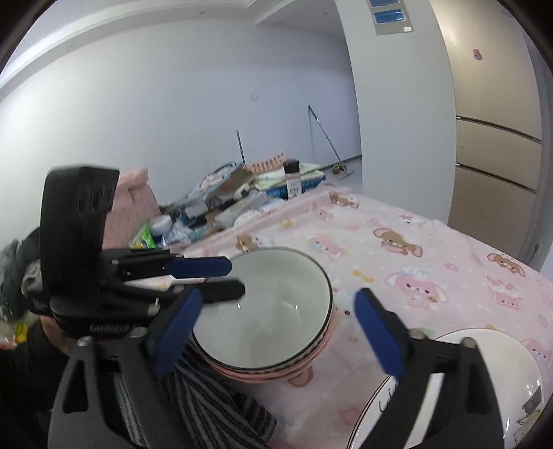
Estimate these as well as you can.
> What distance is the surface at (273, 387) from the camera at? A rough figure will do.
~16 centimetres
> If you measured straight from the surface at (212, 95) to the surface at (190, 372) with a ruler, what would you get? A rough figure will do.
~252 centimetres
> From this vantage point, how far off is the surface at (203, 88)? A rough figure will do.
~186 centimetres
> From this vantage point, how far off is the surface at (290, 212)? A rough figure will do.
~44 centimetres
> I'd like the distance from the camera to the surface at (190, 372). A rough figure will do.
~15 centimetres
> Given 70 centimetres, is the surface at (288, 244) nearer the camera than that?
yep
